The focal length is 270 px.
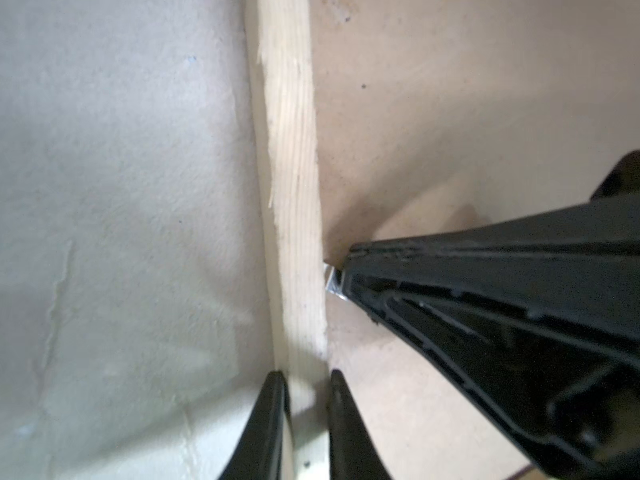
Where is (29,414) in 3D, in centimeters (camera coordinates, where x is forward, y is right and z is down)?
(7.5, -8.5, 4.8)

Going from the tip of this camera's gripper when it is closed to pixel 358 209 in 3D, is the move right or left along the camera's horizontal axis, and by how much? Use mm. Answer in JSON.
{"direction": "right", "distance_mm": 20}

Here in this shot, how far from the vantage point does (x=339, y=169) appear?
96 millimetres

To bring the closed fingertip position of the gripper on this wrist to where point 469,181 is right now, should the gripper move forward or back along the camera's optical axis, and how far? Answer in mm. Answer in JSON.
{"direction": "forward", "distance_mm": 25}

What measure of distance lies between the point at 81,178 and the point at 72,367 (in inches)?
2.08

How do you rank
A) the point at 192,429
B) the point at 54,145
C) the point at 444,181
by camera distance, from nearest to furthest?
the point at 54,145 → the point at 192,429 → the point at 444,181

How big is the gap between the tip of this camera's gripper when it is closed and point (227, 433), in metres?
0.034

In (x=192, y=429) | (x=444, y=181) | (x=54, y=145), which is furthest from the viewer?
(x=444, y=181)

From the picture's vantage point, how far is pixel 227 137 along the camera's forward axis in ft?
0.268

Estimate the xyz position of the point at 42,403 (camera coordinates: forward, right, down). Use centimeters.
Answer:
(7.5, -8.2, 4.5)

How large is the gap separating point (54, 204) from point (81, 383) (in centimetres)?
5.1

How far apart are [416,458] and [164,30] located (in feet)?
0.642

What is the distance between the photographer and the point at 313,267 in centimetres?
7.9

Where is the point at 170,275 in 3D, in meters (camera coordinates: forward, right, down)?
(0.083, -0.048, 0.010)

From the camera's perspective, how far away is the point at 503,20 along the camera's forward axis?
0.113 meters

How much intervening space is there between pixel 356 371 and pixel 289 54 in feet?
0.365

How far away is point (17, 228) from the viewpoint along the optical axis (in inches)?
2.61

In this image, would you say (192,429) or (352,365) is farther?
(352,365)

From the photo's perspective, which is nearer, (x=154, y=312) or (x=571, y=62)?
(x=154, y=312)

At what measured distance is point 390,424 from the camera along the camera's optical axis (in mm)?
130

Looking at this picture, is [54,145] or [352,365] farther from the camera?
[352,365]

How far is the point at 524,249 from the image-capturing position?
0.226 feet

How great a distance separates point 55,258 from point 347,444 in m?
0.089

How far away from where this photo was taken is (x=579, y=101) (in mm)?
140

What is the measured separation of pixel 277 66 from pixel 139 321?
81mm

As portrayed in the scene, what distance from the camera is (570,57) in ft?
0.434

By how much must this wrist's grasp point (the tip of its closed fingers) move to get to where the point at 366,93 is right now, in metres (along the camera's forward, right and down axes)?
(0.000, 0.023, -0.097)
